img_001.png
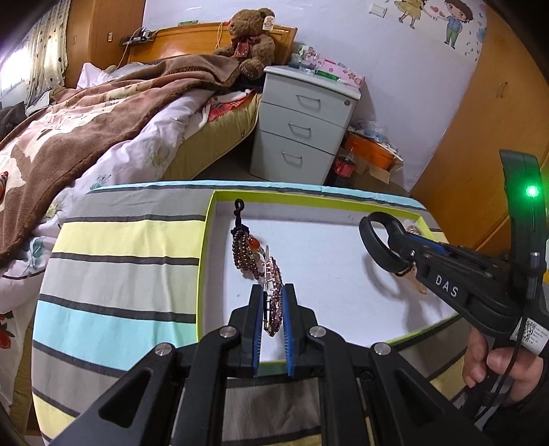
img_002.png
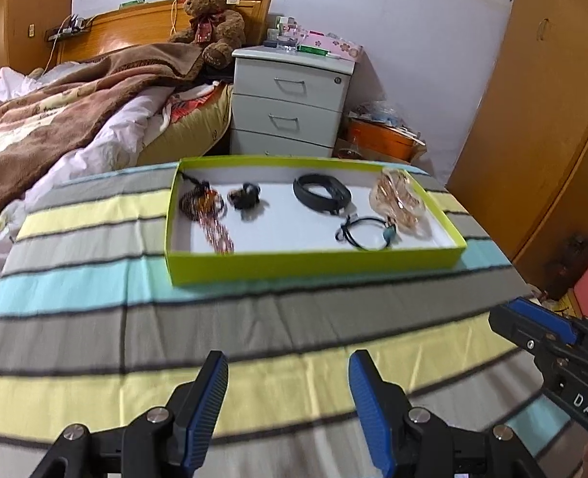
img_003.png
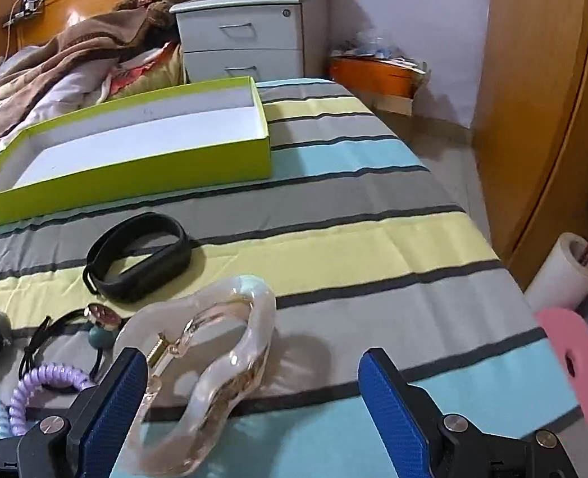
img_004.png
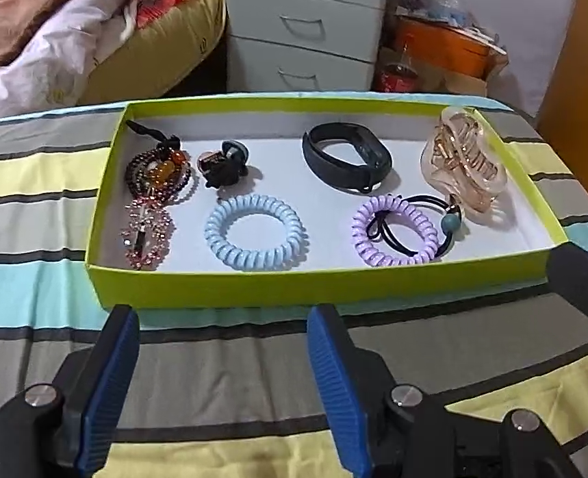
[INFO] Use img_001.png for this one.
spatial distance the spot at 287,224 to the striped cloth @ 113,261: 17.8 centimetres
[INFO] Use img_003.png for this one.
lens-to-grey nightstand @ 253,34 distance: 84.7 centimetres
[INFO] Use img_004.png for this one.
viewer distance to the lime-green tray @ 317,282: 19.3 centimetres
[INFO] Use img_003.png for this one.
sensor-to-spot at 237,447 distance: 11.7 centimetres
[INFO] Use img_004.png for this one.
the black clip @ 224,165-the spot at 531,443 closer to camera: the spot at 531,443
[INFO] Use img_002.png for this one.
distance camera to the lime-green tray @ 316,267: 22.7 centimetres
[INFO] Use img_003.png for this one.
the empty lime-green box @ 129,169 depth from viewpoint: 21.4 centimetres
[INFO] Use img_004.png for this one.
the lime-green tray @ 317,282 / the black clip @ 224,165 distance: 9.8 centimetres
